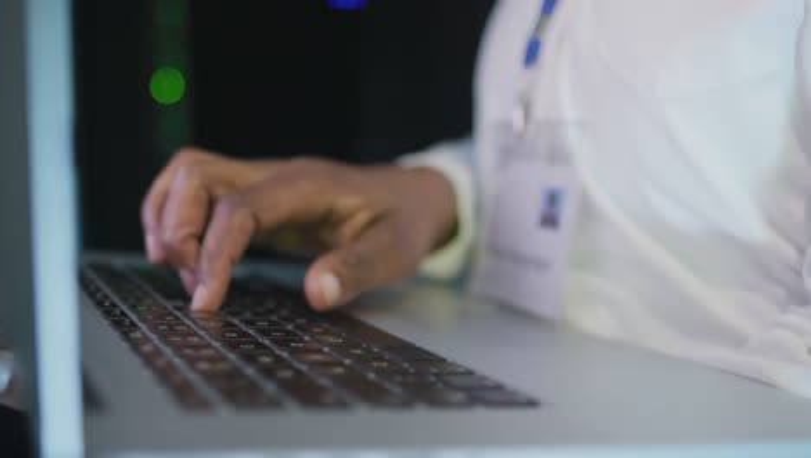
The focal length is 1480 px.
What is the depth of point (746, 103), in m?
0.671
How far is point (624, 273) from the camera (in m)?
0.738
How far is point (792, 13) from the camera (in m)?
0.649
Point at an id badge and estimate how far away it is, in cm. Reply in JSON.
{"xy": [529, 219], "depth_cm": 80.3}
